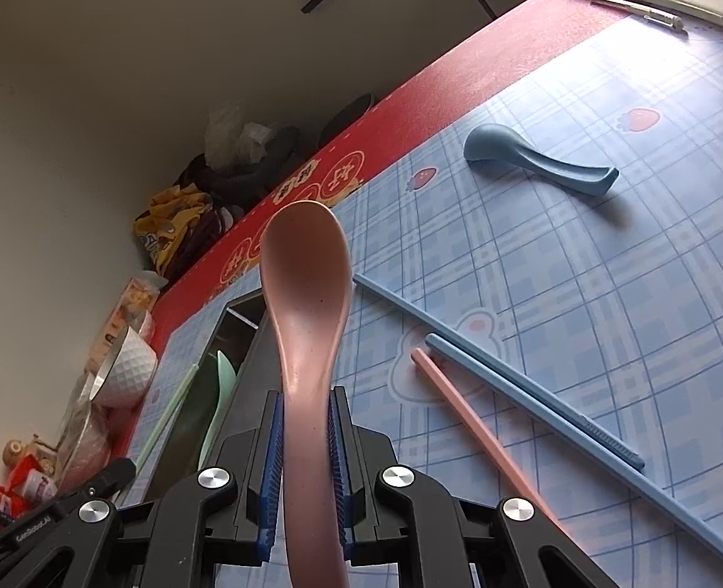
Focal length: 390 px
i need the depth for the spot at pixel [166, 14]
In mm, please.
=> roughly 907 millimeters
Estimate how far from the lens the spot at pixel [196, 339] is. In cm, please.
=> roughly 48.8 centimeters
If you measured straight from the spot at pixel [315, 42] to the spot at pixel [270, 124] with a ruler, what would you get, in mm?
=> roughly 331 millimeters
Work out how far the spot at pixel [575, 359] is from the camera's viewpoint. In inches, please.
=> roughly 5.5 inches
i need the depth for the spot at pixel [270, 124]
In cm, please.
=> roughly 120.6 centimeters
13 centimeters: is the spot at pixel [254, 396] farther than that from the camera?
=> yes
